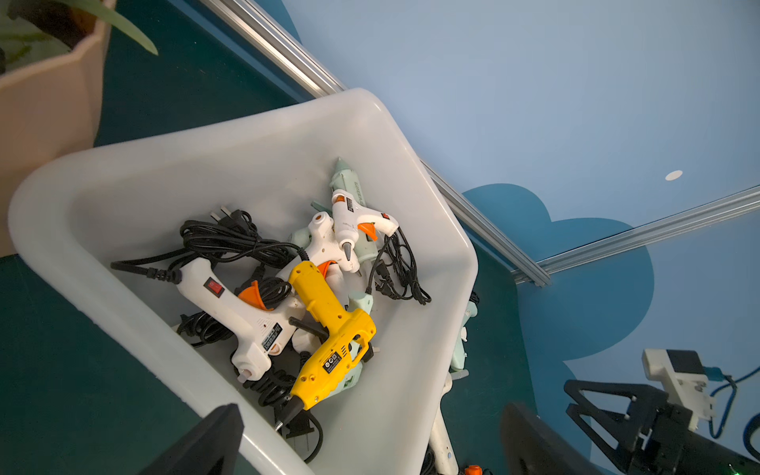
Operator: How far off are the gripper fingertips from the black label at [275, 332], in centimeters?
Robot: Around 18.1 centimeters to the black label at [275, 332].
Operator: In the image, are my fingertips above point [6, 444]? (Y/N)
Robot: Y.
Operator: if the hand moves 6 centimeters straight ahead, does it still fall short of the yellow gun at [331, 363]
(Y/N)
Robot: Y.
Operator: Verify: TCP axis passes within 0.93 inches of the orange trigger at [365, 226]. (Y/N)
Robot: N.
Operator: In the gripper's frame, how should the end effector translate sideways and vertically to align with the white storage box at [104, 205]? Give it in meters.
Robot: Go 0.163 meters left and 0.042 meters up.
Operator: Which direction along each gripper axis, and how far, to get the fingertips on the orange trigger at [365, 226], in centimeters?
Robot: It's 1.3 centimeters left, 4.2 centimeters down and 27.4 centimeters forward.
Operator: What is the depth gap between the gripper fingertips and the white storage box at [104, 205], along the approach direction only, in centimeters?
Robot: Still 9.3 centimeters.
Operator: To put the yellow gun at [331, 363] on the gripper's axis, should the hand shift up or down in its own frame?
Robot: To aim directly at the yellow gun at [331, 363], the end effector must shift, in its own frame, down.
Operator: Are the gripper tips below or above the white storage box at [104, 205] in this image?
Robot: In the image, the gripper tips are below the white storage box at [104, 205].
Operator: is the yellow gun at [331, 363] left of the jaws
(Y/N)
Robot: Y.
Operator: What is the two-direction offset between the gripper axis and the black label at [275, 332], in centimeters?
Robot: In the tool frame, pointing the fingers straight at the black label at [275, 332] calls for a shift of 9.3 centimeters left and 8.4 centimeters down.
